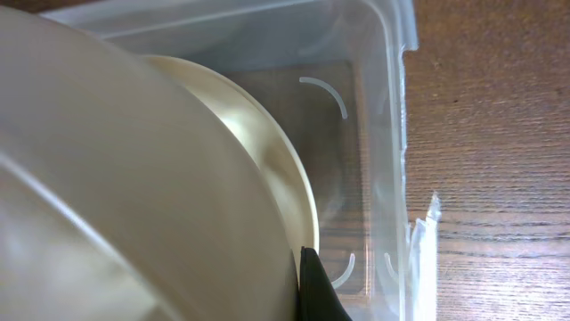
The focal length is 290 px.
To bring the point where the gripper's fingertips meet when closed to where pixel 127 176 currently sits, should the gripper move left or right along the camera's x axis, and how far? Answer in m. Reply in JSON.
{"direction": "left", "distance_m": 0.030}

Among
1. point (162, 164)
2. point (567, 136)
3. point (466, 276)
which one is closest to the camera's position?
point (162, 164)

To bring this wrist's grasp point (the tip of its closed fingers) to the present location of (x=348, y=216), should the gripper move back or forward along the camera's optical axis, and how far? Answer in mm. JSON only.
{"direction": "forward", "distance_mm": 98}

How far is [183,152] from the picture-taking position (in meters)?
0.066

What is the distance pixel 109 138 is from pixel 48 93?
0.014 m

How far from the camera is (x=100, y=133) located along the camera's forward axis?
0.187ft

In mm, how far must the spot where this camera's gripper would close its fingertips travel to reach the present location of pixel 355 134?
113

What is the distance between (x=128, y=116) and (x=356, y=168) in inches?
5.89

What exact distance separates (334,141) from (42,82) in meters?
0.154

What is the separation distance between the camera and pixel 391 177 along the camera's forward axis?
18.3 cm

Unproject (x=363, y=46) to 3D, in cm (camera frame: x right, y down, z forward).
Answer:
(5.0, -6.9, 17.6)

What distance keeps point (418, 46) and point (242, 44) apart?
109 millimetres

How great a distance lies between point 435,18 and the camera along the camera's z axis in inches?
6.50

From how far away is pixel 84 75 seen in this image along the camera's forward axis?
0.062 m

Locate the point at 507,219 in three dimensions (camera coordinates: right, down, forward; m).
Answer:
(0.135, 0.036, 0.171)

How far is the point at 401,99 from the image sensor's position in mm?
175

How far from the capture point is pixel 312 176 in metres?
0.194

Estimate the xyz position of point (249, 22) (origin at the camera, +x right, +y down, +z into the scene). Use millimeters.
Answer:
(-21, -90, 189)

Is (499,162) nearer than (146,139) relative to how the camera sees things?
No

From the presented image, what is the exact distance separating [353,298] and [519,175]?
5.08 inches

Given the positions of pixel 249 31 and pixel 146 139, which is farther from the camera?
pixel 249 31

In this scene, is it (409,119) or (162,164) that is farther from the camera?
(409,119)

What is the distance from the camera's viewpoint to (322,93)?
18.5 cm

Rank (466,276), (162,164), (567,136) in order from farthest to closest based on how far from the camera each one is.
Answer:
(466,276) > (567,136) > (162,164)

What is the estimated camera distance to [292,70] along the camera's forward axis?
18.7cm

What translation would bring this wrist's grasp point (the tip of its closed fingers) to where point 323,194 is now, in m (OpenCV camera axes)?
(0.028, -0.011, 0.100)

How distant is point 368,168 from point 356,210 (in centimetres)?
2.9
